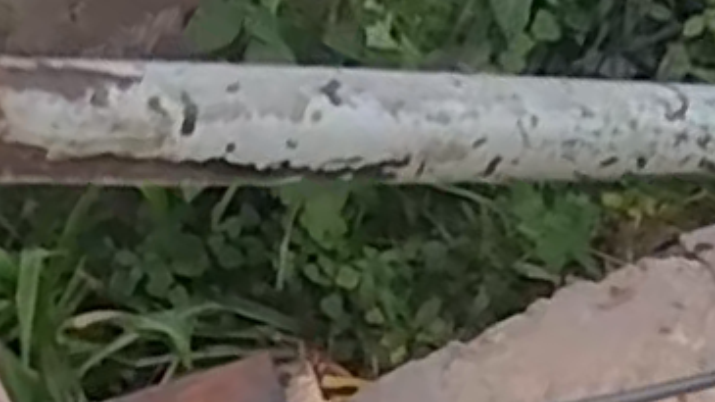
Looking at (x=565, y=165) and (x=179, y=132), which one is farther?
(x=565, y=165)

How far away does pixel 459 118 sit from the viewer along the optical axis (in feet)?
1.05

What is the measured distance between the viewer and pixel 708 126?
371mm

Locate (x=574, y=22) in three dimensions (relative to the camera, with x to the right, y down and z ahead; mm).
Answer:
(370, -303, 2043)

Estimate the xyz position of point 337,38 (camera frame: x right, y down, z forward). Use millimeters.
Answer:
(-26, -214, 1590)

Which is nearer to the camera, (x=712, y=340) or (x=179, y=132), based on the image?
(x=179, y=132)

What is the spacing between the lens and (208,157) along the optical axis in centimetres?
28.4

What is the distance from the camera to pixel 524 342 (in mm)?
1552

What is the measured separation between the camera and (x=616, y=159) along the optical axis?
0.35 metres

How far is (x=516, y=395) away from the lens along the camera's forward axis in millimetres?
1575

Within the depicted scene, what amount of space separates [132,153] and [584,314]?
55.66 inches

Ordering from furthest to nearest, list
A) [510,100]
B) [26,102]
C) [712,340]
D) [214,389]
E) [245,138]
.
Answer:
[712,340]
[214,389]
[510,100]
[245,138]
[26,102]

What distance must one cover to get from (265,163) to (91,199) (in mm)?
1686

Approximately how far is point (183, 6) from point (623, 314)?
776 mm

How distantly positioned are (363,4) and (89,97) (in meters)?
1.29

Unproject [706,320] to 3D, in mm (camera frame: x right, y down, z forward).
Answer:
(480, 164, 1635)

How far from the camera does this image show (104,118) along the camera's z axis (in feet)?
0.88

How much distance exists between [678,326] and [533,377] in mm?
224

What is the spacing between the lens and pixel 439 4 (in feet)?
5.99

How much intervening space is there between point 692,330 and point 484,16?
23.05 inches

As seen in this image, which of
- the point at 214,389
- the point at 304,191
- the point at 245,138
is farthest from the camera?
the point at 304,191

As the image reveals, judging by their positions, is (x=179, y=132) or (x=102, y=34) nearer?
(x=179, y=132)

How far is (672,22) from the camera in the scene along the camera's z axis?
81.01 inches
